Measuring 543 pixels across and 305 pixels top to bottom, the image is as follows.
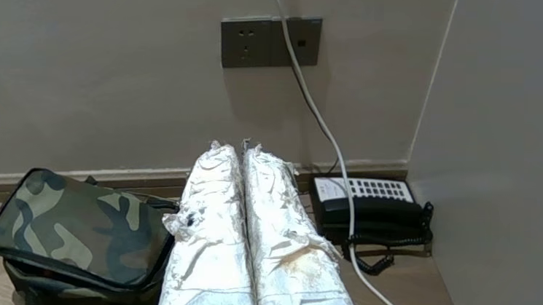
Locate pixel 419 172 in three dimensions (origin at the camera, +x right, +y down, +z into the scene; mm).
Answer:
(305, 45, 1051)

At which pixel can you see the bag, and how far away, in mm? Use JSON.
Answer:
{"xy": [81, 234], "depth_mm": 742}

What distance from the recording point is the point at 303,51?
2.953 feet

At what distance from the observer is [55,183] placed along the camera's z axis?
822 mm

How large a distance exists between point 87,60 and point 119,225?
12.73 inches

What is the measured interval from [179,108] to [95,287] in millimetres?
405

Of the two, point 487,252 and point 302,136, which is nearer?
point 487,252

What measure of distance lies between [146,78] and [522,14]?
61.0 centimetres

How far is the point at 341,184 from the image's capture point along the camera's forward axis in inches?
41.62

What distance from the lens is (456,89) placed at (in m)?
0.896

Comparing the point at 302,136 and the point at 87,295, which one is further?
the point at 302,136

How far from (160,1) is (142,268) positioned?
1.490 feet

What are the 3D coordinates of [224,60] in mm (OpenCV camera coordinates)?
(-92, -171, 891)

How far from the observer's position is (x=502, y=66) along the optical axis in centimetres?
76.9

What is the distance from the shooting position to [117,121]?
951 millimetres

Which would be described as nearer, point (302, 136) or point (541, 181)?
point (541, 181)

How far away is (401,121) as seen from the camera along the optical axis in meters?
1.043

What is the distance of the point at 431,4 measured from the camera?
890mm
